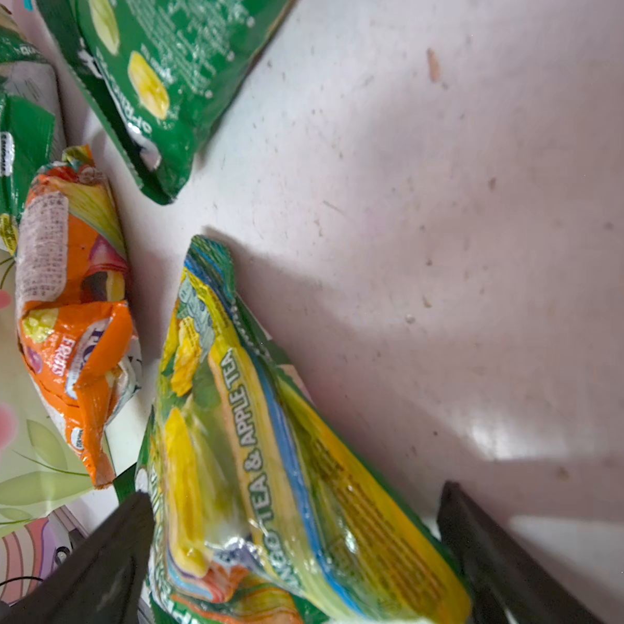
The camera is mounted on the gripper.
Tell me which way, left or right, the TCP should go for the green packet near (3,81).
left
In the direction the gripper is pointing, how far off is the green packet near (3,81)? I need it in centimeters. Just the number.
14.7
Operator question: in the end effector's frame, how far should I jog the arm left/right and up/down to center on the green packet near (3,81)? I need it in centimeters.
14.2 left / 10.5 up
